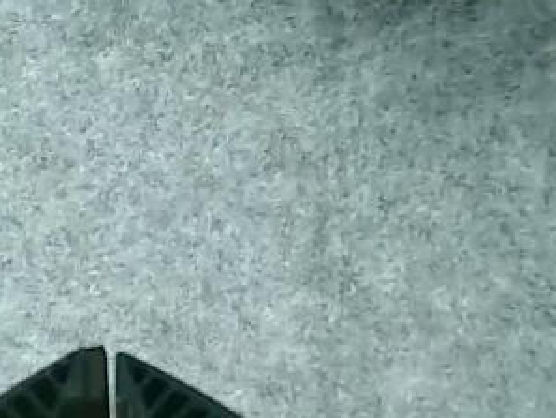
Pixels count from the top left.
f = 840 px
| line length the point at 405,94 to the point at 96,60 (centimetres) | 8.2 |
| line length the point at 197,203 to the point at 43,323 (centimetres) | 6.0 |
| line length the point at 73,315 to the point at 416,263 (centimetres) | 9.8 |
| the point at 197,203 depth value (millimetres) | 232 |
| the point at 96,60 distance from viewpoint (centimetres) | 22.8 |
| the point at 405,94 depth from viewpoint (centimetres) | 22.2 |
